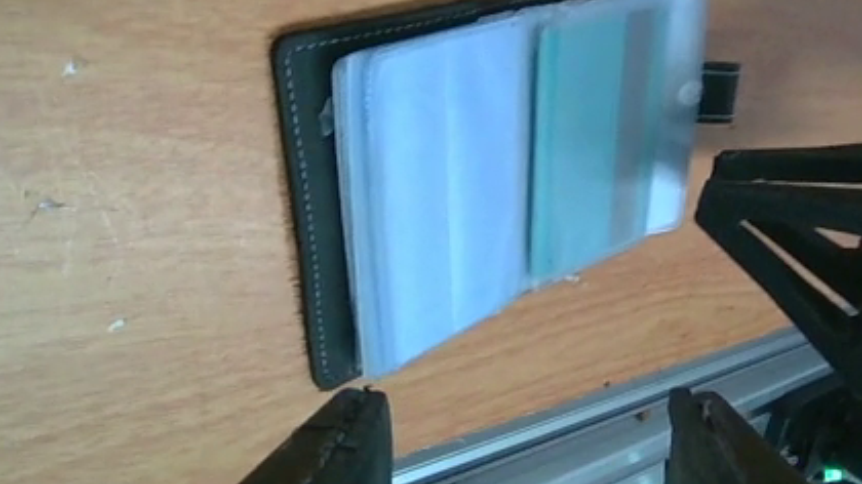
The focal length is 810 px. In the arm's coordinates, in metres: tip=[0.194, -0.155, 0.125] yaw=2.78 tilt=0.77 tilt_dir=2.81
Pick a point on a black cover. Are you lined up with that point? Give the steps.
Black cover: at (304, 56)
Where the gripper would land if lowered vertically: (156, 137)
Error right in the image: about 0.034 m
Error up in the image: about 0.012 m
Image right, in the arm's axes = (cos(yaw), sin(yaw)) = (cos(2.78), sin(2.78)) = (-0.935, 0.354)
Image up, in the arm's axes = (-sin(yaw), cos(yaw)) = (-0.354, -0.935)
Move = error right * image right + error up * image up = 0.034 * (-0.935, 0.354) + 0.012 * (-0.354, -0.935) = (-0.036, 0.001) m
New position = tip + move = (0.194, -0.155) + (-0.036, 0.001) = (0.158, -0.154) m
Distance to move = sqrt((-0.036)^2 + 0.001^2) = 0.036 m
Lined up (within 0.02 m)? 0.036 >= 0.02, so no
